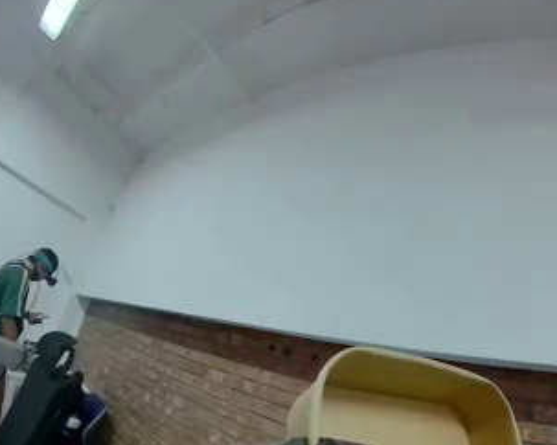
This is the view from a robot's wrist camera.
Query: Please compare point [215, 418] and point [170, 89] and say which is nearer to the camera.
Result: point [215, 418]
Query: how far away is point [374, 142] from the camera in this shot
In millimeters, please.
Result: 1142
Query: Would you say point [74, 287] or point [379, 159] is farther from the camera?
Result: point [74, 287]
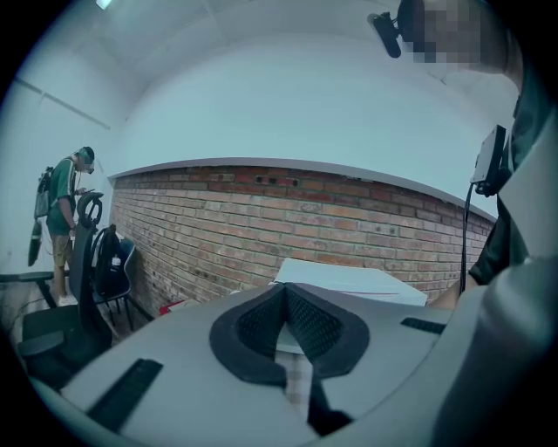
Query: Please compare point [287, 267] and point [237, 168] and say which is nearer to the camera.
Result: point [287, 267]
Query: how far away is point [391, 169] from the camera in this shot
In millimeters, please.
Result: 454
Query: Would you say point [215, 272] or point [355, 165] is farther from the camera?
Result: point [215, 272]
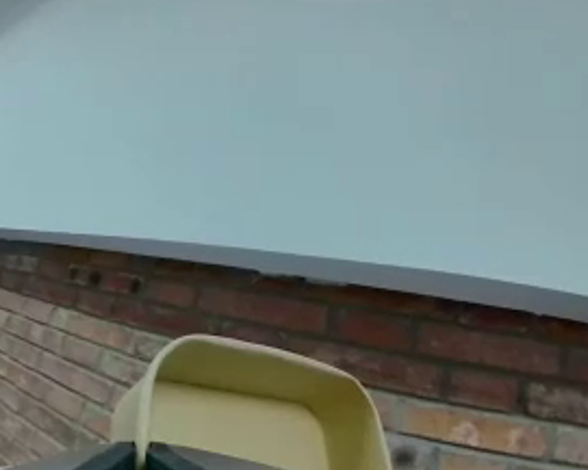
Query: Please compare point [50, 1] and point [79, 388] and say which is nearer to the camera.
Result: point [79, 388]
Query: how far away is point [29, 408] from the camera in this shot
In millimeters, please.
Result: 497
Query: Would you say point [109, 269] or point [422, 102] is farther from the camera?
Result: point [109, 269]
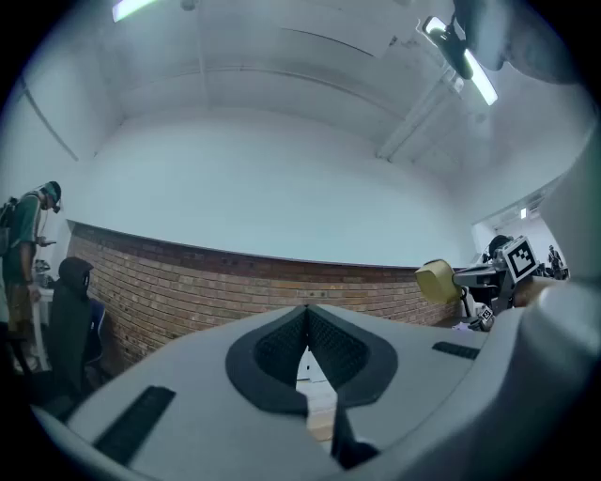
Query: Please compare point [374, 255] and point [371, 116] and say which is nearer to the camera.
Result: point [374, 255]
Query: how far away is point [374, 196] from the camera in this shot
In millimeters, please.
Result: 1282
Query: Would you say point [296, 234] or point [320, 132] is farther from the camera?
Result: point [320, 132]
